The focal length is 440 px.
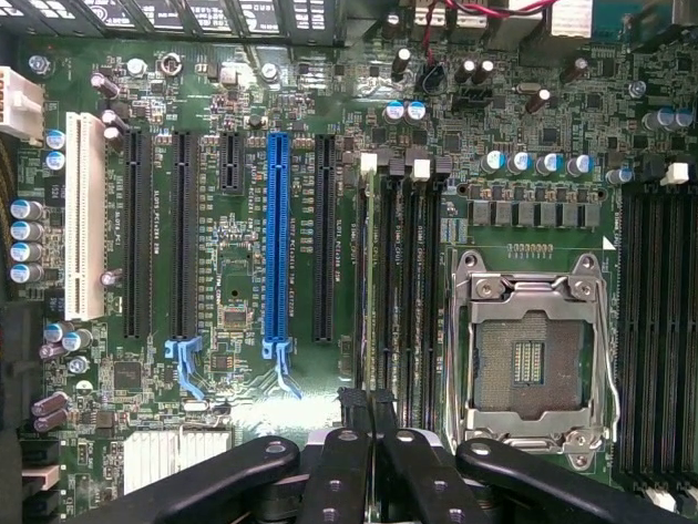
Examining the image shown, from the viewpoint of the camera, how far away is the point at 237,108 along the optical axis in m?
0.195

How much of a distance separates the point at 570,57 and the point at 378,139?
3.58 inches

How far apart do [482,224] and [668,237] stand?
89 mm

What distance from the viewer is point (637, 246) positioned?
202 mm

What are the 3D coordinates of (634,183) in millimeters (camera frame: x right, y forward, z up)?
(132, 201, 37)

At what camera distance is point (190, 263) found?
0.634 ft

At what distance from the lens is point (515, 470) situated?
0.298 feet

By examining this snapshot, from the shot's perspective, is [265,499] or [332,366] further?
[332,366]

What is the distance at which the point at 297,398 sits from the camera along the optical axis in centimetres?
19.8

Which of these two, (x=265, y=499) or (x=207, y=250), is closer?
(x=265, y=499)

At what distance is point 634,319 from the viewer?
0.202m

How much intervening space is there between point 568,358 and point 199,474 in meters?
0.175

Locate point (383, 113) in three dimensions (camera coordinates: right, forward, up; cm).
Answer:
(1.6, 19.6, 6.7)

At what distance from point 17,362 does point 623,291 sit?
0.876ft

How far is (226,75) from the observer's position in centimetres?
19.3

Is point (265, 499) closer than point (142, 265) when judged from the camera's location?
Yes

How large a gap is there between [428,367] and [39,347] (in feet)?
0.557

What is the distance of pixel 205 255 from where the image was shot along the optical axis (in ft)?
0.640

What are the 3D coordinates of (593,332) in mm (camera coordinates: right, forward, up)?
(114, 202, -33)

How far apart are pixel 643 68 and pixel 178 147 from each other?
0.711 ft

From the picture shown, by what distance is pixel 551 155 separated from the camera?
195 millimetres
